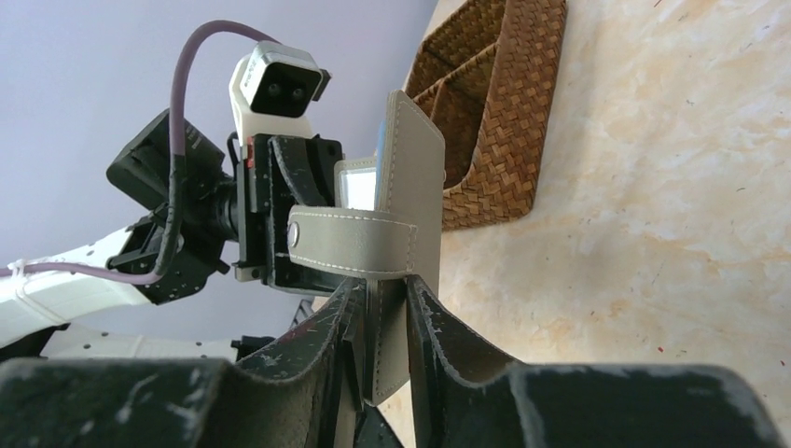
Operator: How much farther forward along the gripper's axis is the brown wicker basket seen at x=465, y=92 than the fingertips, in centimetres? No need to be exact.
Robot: 34 centimetres
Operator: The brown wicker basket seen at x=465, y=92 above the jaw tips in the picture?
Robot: Yes
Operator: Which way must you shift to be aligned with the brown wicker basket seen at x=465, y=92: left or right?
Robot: Right
